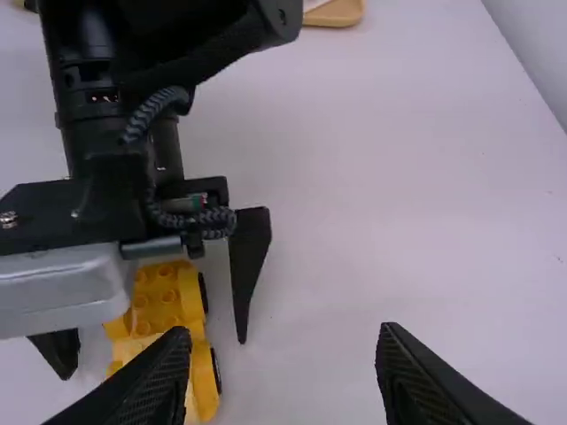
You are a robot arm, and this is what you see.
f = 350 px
* **depth of the vehicle seen at column 163, row 301:** 205 millimetres
* **the surface at column 78, row 193 observed depth:** 117 millimetres
* **the surface at column 99, row 329 depth value:** 217 millimetres
* **extra depth of the surface at column 290, row 165 over the surface at column 207, row 33:** 157 millimetres
